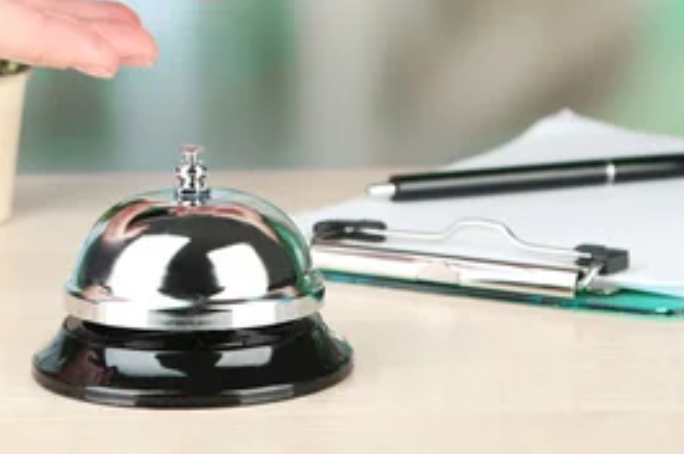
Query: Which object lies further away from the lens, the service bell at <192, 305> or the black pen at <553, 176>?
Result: The black pen
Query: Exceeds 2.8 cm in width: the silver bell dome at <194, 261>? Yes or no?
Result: Yes
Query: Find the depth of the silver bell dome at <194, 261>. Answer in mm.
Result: 946 mm
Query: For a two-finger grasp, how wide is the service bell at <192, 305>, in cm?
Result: 7.4 cm
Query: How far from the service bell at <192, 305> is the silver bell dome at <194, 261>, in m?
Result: 0.013 m
